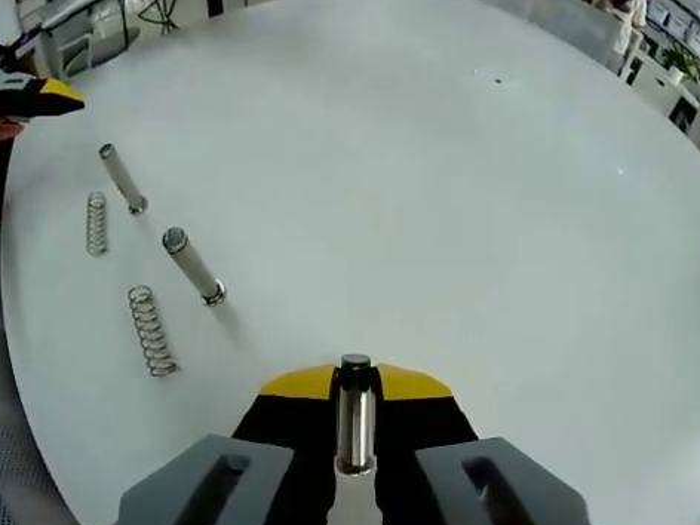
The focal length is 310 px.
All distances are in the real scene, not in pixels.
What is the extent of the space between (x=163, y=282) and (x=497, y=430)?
210 mm

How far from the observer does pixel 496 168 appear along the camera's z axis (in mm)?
243

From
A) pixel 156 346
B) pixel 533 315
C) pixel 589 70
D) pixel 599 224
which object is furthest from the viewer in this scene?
pixel 589 70

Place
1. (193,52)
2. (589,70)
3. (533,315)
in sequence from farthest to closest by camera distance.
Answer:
(589,70) → (193,52) → (533,315)

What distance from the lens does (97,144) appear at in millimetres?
230

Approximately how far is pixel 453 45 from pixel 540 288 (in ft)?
1.377

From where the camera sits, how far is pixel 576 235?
0.700 ft

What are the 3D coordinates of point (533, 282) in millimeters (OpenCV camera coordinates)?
(124, 16, 189)

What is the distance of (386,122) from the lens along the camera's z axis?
0.856ft

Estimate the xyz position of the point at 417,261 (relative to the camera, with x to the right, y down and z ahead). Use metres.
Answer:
(0.041, 0.000, 0.191)

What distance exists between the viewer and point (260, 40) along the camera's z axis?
1.155 feet

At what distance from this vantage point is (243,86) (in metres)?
0.282

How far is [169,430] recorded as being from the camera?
0.128 m

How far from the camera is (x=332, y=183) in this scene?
0.218 metres

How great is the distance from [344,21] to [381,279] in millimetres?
467

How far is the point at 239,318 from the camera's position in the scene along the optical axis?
16.4 cm

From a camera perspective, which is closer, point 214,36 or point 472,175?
point 472,175

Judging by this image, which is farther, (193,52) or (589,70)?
(589,70)

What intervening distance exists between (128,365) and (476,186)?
0.271 m

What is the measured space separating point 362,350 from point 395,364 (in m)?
0.019

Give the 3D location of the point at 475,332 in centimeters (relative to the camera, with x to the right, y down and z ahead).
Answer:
(7.2, 4.2, 16.9)

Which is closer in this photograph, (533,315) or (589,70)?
(533,315)

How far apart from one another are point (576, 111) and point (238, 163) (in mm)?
462
